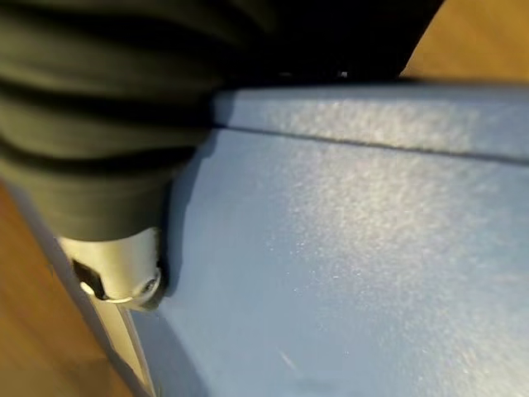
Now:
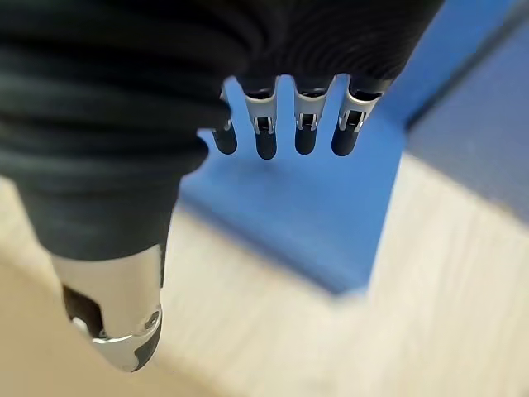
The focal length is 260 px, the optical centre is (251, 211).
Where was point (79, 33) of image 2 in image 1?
on the gripper
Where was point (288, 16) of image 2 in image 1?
moved
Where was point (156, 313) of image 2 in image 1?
on the gripper
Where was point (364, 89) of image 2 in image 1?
on the gripper
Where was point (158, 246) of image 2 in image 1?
on the gripper
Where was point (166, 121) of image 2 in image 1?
on the gripper
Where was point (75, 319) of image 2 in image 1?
on the gripper
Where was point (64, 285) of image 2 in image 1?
on the gripper
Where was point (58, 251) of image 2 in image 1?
on the gripper
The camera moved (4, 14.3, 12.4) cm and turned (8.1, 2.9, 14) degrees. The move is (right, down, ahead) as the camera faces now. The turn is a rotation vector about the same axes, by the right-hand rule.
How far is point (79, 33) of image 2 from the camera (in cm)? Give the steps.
Same point in image 1: it moves with the camera, so can't triangulate
Depth ~ 3.9 cm
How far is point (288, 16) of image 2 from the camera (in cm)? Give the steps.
Same point in image 1: it moved, so can't triangulate
Depth ~ 6.5 cm
